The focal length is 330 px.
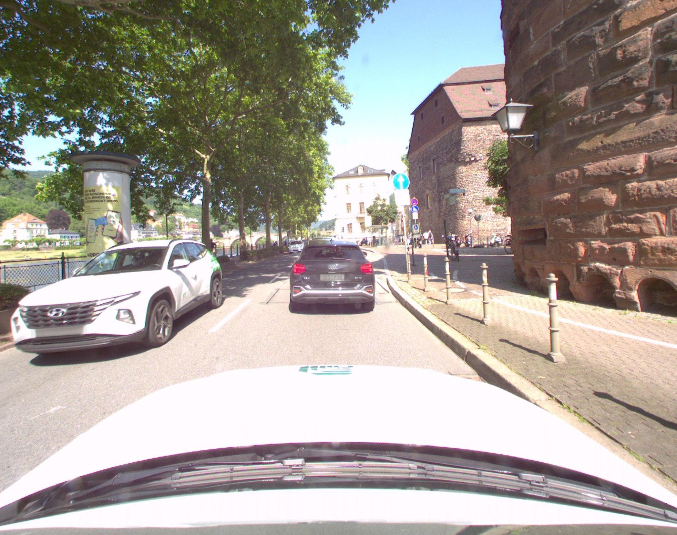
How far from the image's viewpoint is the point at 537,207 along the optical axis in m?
6.79

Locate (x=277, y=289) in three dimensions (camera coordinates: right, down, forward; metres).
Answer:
(-1.88, 0.62, 10.01)

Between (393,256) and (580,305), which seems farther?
(393,256)

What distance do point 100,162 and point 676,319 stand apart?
13.0 metres

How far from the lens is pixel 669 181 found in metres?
4.79

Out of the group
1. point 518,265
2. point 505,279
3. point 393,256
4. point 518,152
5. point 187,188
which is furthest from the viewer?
point 187,188

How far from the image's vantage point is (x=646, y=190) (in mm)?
5004

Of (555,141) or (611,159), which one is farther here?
(555,141)

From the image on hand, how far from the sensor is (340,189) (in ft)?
224

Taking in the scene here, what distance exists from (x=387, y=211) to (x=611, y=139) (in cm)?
3775

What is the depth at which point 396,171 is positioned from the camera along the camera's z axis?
11.0 m

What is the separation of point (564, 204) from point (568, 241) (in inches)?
25.8

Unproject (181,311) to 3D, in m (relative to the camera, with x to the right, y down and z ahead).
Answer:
(-2.76, 0.76, 5.79)

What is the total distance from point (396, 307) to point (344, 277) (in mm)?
1674

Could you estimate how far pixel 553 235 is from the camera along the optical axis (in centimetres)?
643

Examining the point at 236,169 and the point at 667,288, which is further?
the point at 236,169

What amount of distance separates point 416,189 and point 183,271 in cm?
5023

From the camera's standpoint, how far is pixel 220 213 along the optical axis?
39542 millimetres

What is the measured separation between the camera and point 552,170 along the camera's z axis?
20.6 ft

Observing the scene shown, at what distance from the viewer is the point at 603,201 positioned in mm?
5485

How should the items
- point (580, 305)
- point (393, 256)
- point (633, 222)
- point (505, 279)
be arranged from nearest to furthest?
point (633, 222) → point (580, 305) → point (505, 279) → point (393, 256)

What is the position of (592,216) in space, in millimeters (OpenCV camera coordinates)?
(4163, -850, 5708)

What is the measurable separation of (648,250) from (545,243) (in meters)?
1.66
